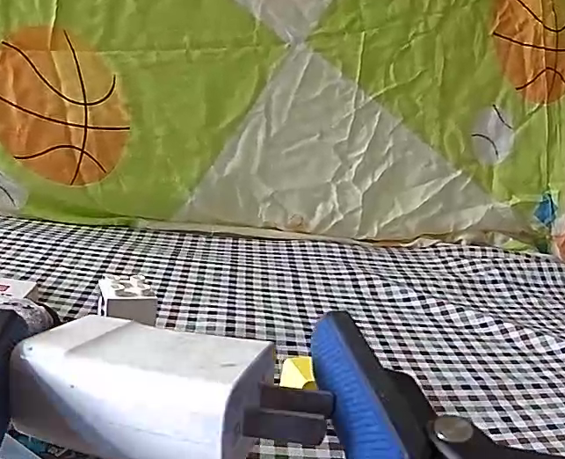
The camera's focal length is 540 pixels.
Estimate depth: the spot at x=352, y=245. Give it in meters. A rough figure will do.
about 0.58 meters
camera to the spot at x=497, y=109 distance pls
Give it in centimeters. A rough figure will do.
about 58 centimeters
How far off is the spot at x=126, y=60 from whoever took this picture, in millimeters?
about 490 millimeters
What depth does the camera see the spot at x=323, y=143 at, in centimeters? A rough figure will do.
about 55 centimeters
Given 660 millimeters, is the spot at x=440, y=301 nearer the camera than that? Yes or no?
yes
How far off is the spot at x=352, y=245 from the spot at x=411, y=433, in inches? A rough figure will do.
about 20 inches
